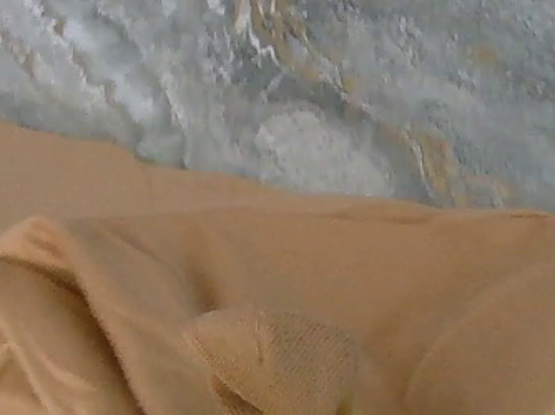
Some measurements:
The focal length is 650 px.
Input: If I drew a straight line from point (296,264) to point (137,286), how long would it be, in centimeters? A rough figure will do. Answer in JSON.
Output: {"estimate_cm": 5}
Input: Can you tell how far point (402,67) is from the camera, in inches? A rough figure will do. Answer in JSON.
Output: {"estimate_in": 9}
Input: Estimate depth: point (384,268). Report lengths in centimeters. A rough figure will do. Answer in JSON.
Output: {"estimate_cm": 22}
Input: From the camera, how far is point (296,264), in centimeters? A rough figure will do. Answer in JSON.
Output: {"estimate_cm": 22}
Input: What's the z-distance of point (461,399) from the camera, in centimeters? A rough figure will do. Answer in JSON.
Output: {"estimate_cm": 20}
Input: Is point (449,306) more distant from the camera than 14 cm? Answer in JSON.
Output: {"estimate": true}
